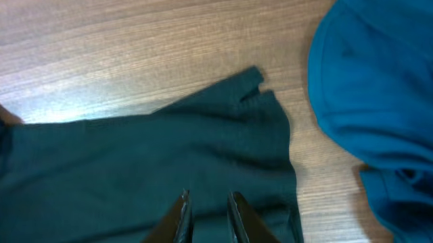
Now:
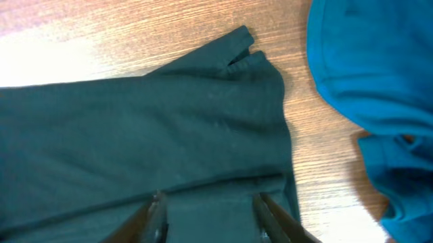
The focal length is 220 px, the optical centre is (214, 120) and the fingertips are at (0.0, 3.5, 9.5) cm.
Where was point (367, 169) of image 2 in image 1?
[369, 201]
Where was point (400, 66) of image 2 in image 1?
[397, 103]
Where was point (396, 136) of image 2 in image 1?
[397, 170]
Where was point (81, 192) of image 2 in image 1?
[88, 219]
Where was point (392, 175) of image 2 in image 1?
[395, 208]
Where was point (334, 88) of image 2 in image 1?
[335, 123]
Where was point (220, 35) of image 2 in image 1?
[227, 71]
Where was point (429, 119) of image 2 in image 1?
[428, 154]
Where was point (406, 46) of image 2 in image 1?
[402, 86]
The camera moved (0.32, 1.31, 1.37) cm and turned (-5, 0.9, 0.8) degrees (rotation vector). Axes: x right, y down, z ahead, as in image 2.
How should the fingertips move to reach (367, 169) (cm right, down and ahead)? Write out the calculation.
Match in image 1: (369, 201)
Lens distortion: small
With the camera's turn undone = (369, 201) rotated by (5, -0.9, -0.8) degrees = (361, 177)
Parallax in y = 177 - 169 = 8 px, too small to triangulate
Estimated depth ≈ 22.2 cm
Right of the camera ≈ 15.6 cm
Down from the camera ≈ 5.0 cm
Offset = (right, down, depth) - fingertips = (15.6, 5.0, 22.2) - (0.0, 3.5, 9.5) = (15.6, 1.5, 12.7) cm
Between the fingers? no
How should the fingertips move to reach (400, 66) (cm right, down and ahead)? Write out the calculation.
Match in image 1: (397, 103)
Lens distortion: small, but the parallax is too slight for a reliable depth
Estimated depth ≈ 20.9 cm
Right of the camera ≈ 17.9 cm
Down from the camera ≈ -5.2 cm
Offset = (right, down, depth) - fingertips = (17.9, -5.2, 20.9) - (0.0, 3.5, 9.5) = (17.9, -8.7, 11.4) cm
Between the fingers? no
